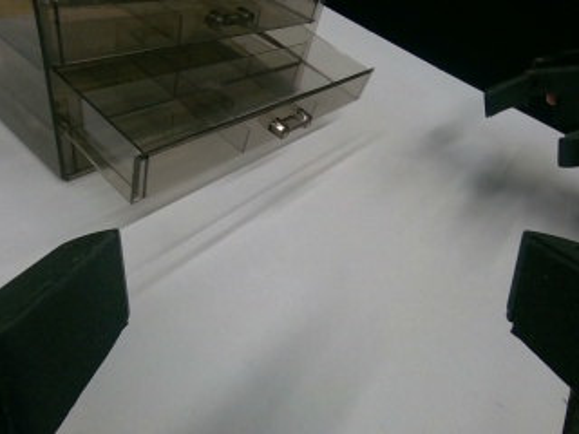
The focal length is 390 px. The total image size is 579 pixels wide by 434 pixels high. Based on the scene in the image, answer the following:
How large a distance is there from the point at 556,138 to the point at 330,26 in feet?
1.074

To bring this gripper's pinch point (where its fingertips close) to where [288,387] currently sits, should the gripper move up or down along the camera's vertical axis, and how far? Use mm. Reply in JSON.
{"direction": "down", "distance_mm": 74}

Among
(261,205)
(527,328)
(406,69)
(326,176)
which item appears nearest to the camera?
(527,328)

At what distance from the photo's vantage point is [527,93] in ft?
1.074

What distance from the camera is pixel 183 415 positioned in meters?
0.166

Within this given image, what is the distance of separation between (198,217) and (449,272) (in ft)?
0.571

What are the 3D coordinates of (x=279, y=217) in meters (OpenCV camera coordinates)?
(-0.007, 0.001, 0.264)

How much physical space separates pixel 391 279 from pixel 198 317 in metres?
0.125

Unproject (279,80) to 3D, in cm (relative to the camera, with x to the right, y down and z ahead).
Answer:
(-0.9, -11.7, 33.5)

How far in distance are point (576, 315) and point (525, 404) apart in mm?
185

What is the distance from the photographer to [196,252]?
22.6 centimetres

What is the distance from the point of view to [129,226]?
0.224m

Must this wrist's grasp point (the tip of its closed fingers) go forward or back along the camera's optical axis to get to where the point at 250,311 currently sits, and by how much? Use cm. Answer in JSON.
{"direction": "forward", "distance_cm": 9.6}

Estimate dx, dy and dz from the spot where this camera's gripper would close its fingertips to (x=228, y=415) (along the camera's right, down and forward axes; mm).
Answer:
(-34, 80, 58)

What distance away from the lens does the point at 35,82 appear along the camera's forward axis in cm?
19.4

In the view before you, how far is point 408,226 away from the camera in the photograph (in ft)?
0.965

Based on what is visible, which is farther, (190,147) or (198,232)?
(198,232)

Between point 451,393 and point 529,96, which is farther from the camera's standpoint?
point 529,96

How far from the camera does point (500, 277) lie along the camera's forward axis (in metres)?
0.283

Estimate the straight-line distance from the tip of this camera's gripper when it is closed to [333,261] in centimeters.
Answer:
14.0

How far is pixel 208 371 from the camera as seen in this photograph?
0.597 ft

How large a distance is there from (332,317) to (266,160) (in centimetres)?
13.6

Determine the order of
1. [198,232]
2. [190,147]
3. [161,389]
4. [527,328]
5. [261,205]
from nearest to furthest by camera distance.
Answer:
1. [527,328]
2. [161,389]
3. [190,147]
4. [198,232]
5. [261,205]

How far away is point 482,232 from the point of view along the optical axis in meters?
0.315

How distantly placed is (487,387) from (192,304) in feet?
0.549

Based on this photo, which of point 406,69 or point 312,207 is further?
point 406,69

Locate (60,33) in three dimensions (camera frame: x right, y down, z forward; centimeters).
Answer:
(-10.5, -8.4, 17.7)
